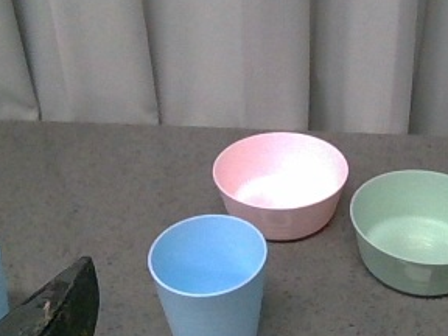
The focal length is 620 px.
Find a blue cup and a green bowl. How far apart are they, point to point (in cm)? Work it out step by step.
Blue cup: at (206, 260), depth ≈ 44.4 cm
Green bowl: at (428, 227), depth ≈ 54.6 cm
Gap in the image plane ≈ 18.2 cm
Depth gap = 54.6 − 44.4 = 10.2 cm
Distance = √(gap in the image plane² + depth gap²) = √(18.2² + 10.2²) = 20.9 cm
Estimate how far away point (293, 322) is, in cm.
46.0
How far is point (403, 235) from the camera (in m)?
0.540
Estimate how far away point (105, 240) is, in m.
0.542
